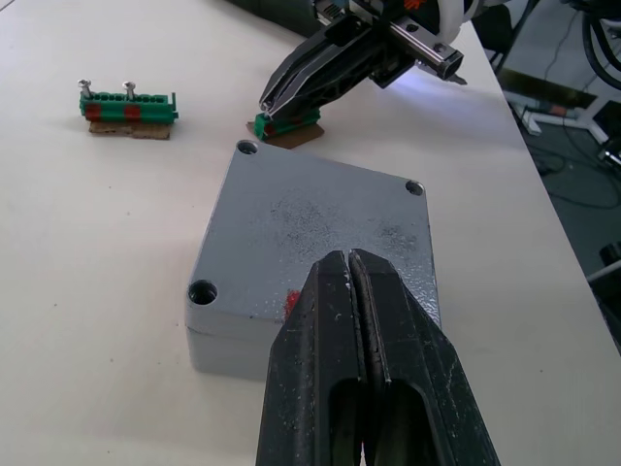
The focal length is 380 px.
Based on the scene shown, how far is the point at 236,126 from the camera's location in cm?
23.5

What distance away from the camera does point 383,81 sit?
234mm

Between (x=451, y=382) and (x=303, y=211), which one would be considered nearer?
(x=451, y=382)

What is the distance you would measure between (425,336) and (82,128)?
217mm

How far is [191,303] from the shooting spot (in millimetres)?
110

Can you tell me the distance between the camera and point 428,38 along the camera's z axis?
19.3 centimetres

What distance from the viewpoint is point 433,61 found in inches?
7.52

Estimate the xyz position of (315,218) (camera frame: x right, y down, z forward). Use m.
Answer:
(0.002, -0.005, 0.135)

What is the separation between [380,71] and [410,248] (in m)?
0.14

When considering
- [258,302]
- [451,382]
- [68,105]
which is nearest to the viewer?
[451,382]

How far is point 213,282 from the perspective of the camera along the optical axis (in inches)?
4.54

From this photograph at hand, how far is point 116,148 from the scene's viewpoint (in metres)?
0.21

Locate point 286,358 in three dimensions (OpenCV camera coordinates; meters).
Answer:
(-0.004, 0.021, 0.063)

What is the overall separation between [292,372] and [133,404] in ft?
0.33

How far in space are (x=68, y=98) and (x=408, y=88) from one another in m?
0.25

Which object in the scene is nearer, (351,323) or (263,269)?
(351,323)

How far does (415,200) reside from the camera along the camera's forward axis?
5.88 inches

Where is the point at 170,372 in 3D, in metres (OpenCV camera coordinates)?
(-0.052, 0.052, 0.141)

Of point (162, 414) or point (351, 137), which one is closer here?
point (162, 414)

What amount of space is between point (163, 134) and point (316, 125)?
3.70 inches

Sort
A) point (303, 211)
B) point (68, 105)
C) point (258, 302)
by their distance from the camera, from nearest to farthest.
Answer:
point (258, 302)
point (303, 211)
point (68, 105)

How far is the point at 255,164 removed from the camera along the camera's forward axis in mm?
143

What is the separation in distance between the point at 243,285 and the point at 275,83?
0.14 meters
